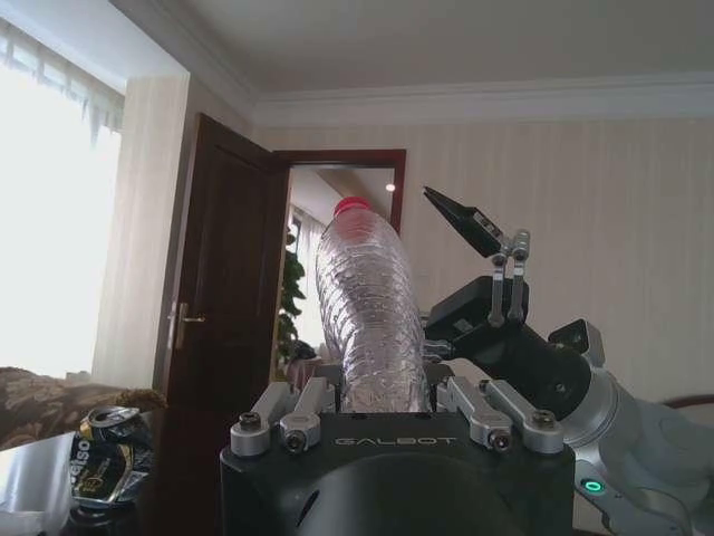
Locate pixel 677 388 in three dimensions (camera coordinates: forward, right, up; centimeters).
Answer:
(214.2, 156.8, -56.6)

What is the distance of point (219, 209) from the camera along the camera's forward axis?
2419 mm

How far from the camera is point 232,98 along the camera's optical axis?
272.7 cm

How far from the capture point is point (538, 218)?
7.941 feet

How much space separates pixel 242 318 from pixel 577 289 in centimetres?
189.8

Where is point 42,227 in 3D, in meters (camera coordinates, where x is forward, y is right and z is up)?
(2.542, -1.839, 0.266)

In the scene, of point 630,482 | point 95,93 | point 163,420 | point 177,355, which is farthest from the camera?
point 95,93

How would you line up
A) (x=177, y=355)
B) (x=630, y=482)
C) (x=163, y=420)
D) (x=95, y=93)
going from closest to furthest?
1. (x=630, y=482)
2. (x=163, y=420)
3. (x=177, y=355)
4. (x=95, y=93)

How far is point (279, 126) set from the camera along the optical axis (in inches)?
115.28

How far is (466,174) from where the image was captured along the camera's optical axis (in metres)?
2.558

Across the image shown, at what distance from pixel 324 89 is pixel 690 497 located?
2913 mm

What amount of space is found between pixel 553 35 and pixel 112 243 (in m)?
2.484

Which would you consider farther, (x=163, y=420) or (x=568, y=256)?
(x=568, y=256)

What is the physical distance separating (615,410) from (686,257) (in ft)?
7.823

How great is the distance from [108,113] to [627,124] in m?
3.195

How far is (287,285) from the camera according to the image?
310.2 centimetres

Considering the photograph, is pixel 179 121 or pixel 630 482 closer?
pixel 630 482

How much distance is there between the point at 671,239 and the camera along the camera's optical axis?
7.291ft

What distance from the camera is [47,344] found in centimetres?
260.2

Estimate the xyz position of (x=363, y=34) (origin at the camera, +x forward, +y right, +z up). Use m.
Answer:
(2.237, 0.023, 1.221)

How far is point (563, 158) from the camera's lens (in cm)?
241.3

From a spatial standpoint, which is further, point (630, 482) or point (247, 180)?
point (247, 180)

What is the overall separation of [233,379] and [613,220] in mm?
2300
